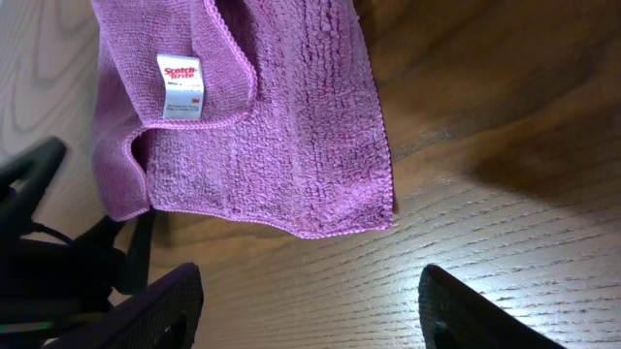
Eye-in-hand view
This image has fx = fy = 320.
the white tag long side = 0.03m
